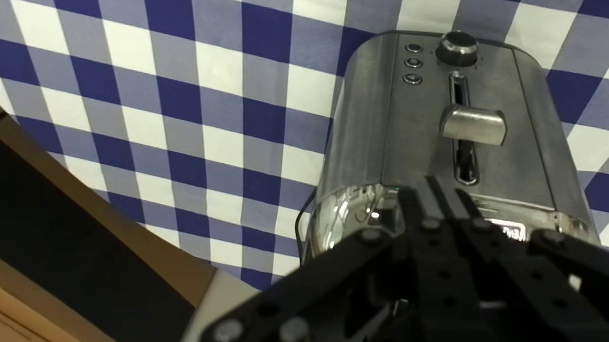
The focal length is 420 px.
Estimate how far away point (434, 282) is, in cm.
9.5
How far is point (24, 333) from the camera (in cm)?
71.9
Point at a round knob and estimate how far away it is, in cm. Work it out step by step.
Pixel: (456, 51)
Edges: (438, 42), (477, 55)
Apparent size = sqrt((477 - 438)^2 + (55 - 42)^2) = 41 px
Real size ≈ 2.5 cm
Depth = focal length * real size / apparent size = 420 * 2.5 / 41 = 25.6 cm
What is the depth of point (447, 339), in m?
0.076
